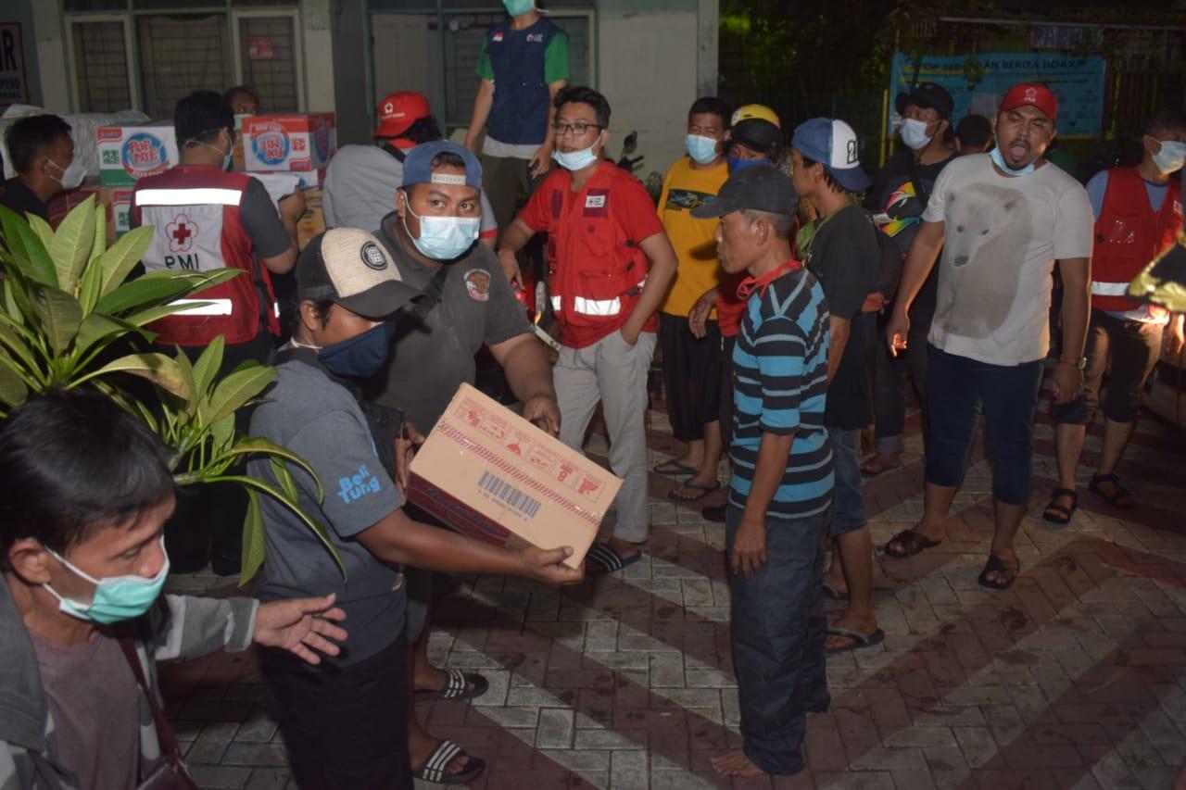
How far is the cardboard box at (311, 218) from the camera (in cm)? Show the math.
Edges: (307, 190), (307, 243)
Real span ~ 35.1 cm
Apparent span = 243 - 190 = 53 px
Focal length ~ 1120 px
Distance = focal length * real span / apparent span = 1120 * 35.1 / 53 = 741.7 cm
